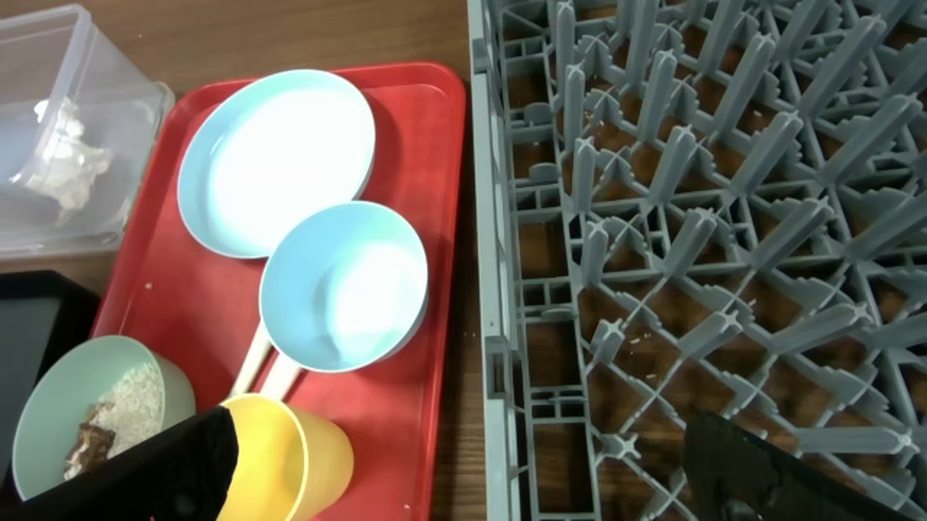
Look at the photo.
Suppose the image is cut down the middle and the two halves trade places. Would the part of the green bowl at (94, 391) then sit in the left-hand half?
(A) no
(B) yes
(A) no

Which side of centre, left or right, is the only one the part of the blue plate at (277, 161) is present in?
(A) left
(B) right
(A) left

